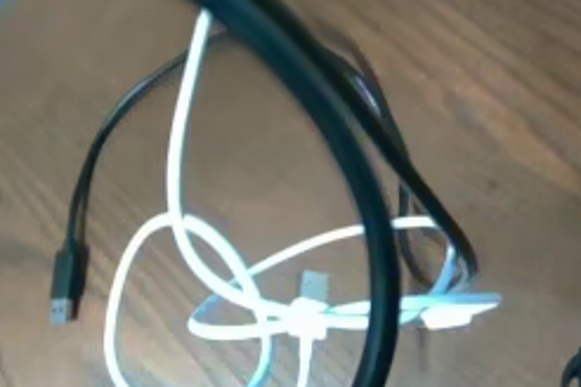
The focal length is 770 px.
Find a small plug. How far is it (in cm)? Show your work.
Pixel: (72, 260)
Edge pixels: (62, 325), (73, 243)
Size in the image = sqrt((73 - 62)^2 + (325 - 243)^2) = 83 px
Real size: about 4.5 cm
Distance from the camera = focal length * real size / size in the image = 770 * 4.5 / 83 = 41.7 cm
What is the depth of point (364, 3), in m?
0.423
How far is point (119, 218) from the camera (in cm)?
42.5
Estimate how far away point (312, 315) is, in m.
0.374
